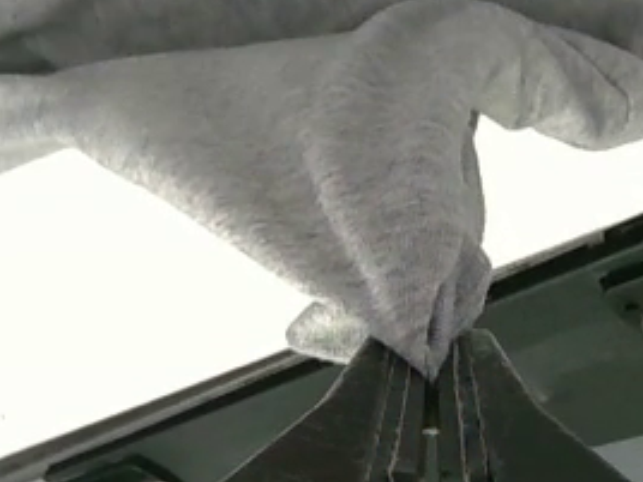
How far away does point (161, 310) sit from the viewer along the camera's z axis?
0.522 meters

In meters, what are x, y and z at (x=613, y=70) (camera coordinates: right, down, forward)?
(0.091, -0.053, 0.286)

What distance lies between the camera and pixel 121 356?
576 millimetres

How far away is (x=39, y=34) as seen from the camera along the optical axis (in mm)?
362

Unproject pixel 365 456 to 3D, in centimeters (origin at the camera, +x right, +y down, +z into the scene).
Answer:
(0.4, 2.0, 8.9)

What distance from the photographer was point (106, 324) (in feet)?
1.803

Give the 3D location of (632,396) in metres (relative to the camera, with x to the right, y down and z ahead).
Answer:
(0.158, 0.079, 0.468)

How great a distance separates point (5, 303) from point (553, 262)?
31.8 cm

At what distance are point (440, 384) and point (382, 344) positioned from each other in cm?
1.2

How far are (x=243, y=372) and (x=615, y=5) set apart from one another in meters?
0.343

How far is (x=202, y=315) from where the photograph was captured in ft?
1.683

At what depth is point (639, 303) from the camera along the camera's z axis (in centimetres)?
39.5

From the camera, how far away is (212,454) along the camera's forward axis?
661mm

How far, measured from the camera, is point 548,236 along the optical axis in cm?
39.0

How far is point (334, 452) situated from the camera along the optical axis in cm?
9.1

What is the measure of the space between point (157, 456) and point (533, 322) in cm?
34.7

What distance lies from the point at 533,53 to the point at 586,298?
7.01 inches
